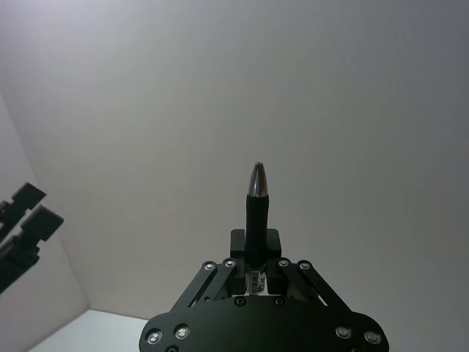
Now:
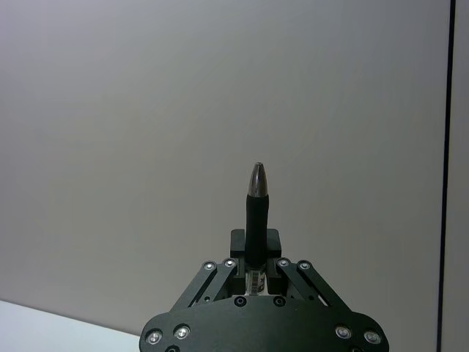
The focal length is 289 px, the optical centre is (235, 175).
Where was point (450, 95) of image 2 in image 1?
out of view
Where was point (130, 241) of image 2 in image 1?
[209, 253]
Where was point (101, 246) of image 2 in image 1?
[186, 261]
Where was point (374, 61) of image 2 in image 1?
[397, 31]
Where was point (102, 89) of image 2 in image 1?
[156, 126]
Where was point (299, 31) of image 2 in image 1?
[313, 25]
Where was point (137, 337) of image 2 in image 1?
hidden
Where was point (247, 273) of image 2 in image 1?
moved
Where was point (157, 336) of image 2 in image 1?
on the gripper
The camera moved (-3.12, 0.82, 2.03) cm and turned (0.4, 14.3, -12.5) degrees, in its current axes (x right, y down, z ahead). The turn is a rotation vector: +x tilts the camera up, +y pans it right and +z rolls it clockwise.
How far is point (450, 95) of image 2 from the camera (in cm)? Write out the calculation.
Same point in image 1: out of view, so can't triangulate
Estimated depth ≈ 27.9 cm
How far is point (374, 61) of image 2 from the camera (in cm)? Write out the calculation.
Same point in image 1: (397, 31)
Lens distortion: small
Corrected for the turn = (397, 31) rotated by (-0.4, -14.3, 12.5) degrees = (336, 76)
Shift in x = 336 - 374 = -38 px
Pixels from centre = 336 - 235 = 101 px
Depth = (focal length × move right - pixels from centre × move ahead) / shift = (289 × (-3.12) - 101 × 2.03) / (-38) = (-901.68 - 205.03) / (-38) = -1106.71 / (-38) = 29.1 cm
